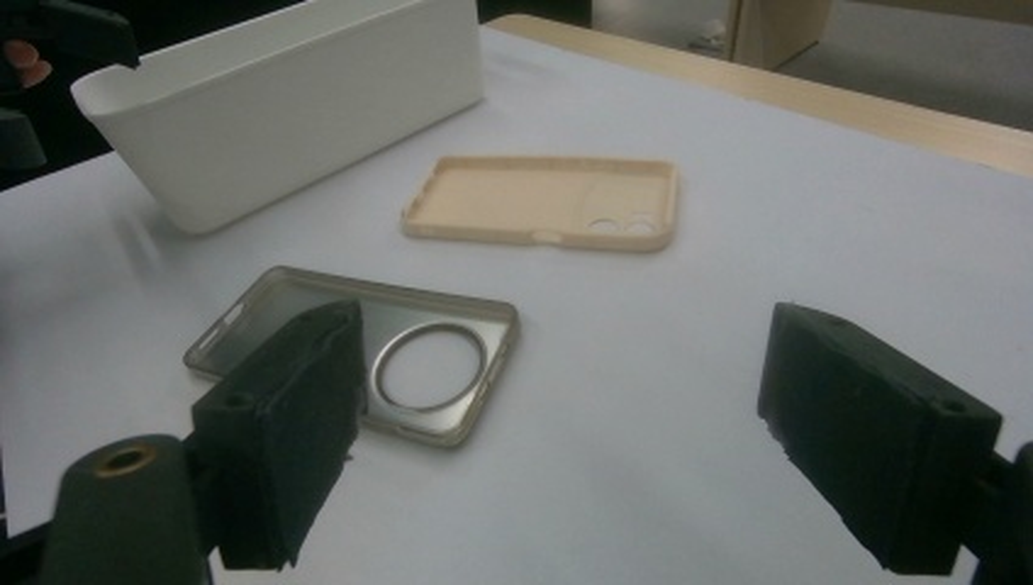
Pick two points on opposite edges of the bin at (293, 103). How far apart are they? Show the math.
Real size ≈ 25.9 cm
Opposite edges: (124, 160), (478, 42)
Apparent size = √((478 - 124)² + (160 - 42)²) = 373 px
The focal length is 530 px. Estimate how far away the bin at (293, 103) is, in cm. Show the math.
Distance = focal length × real size / apparent size = 530 × 25.9 / 373 = 36.8 cm
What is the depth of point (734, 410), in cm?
22.1
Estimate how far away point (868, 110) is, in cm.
40.9
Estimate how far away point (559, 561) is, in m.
0.188
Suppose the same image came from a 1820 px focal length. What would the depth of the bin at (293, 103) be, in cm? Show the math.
Distance = focal length × real size / apparent size = 1820 × 25.9 / 373 = 126.4 cm
